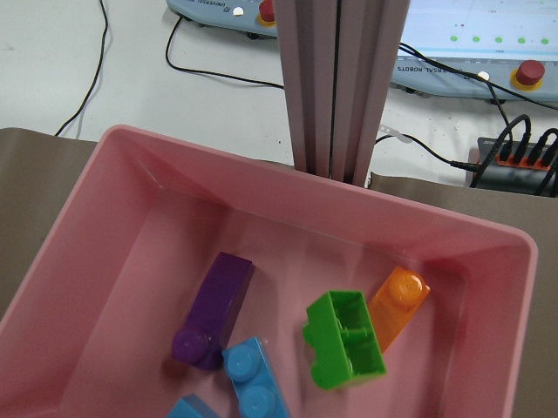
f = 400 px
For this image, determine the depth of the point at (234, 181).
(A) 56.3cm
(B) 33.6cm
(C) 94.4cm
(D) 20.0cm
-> B
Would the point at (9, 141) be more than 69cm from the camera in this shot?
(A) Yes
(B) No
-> B
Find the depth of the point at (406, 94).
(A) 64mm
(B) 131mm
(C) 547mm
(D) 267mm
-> C
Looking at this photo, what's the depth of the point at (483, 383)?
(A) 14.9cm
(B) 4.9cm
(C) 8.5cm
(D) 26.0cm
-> D
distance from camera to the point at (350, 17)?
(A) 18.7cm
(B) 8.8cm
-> A
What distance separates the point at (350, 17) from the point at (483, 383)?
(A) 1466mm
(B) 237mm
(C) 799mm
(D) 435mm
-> B
